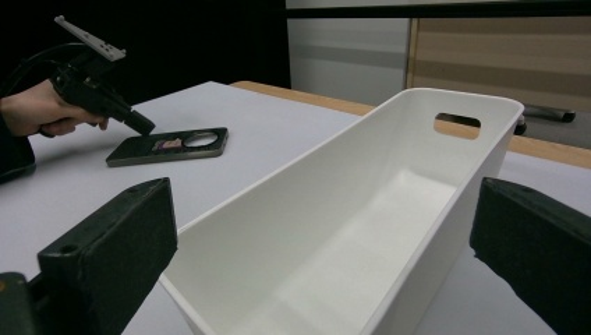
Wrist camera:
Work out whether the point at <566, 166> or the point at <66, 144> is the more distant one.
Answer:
The point at <66, 144> is deeper.
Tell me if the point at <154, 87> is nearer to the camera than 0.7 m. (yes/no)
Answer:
No
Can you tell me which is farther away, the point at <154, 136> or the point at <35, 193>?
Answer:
The point at <154, 136>, I'd say.
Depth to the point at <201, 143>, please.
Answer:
Roughly 0.449 m from the viewpoint.
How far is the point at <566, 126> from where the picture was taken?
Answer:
1.581 m or so.
